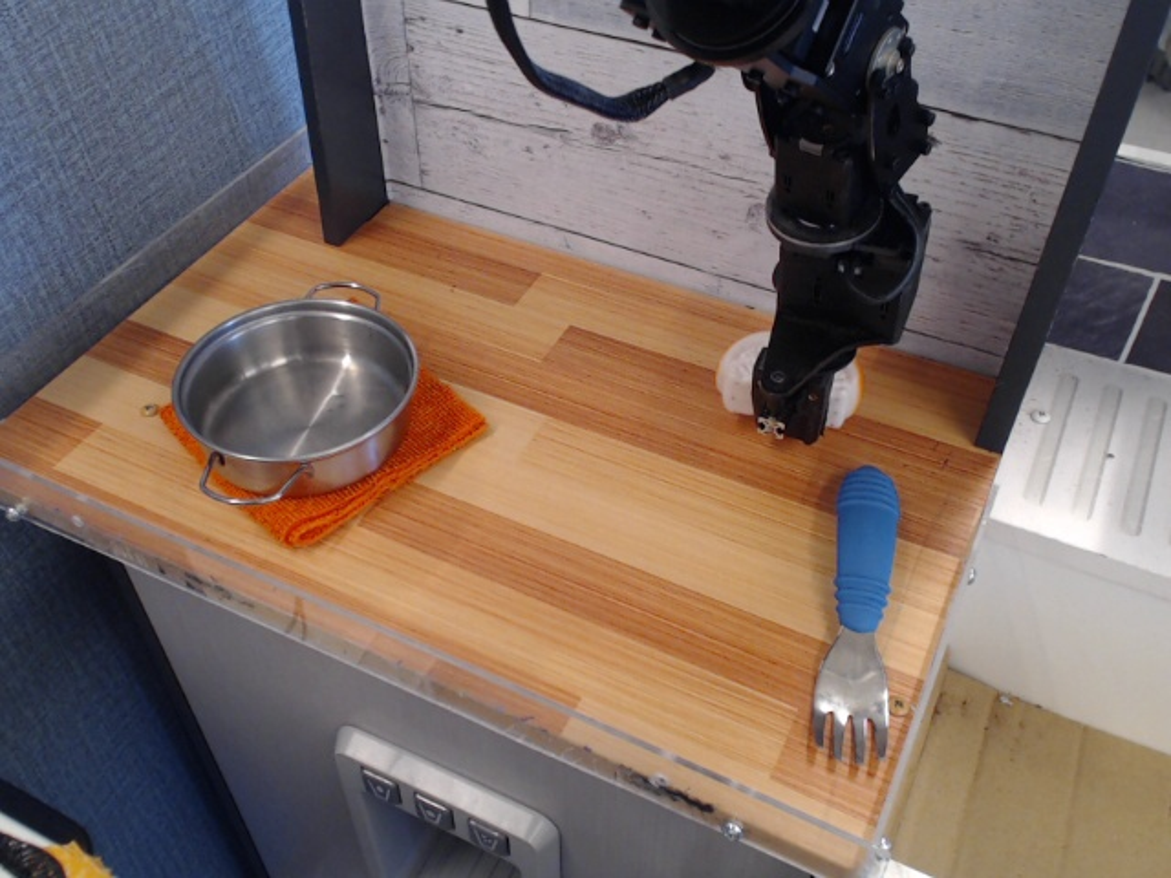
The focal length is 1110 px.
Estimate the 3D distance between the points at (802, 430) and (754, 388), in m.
0.037
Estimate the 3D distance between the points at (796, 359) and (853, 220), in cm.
5.5
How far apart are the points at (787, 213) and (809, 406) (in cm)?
7.9
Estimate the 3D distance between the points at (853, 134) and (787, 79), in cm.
5.5
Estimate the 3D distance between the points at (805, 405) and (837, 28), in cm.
15.9
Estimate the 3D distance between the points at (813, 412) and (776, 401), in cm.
2.5
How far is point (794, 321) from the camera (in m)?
0.418
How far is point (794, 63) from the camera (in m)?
0.303
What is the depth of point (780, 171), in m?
0.375
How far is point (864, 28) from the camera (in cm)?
31.1
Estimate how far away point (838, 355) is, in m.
0.484
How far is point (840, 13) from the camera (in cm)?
30.4
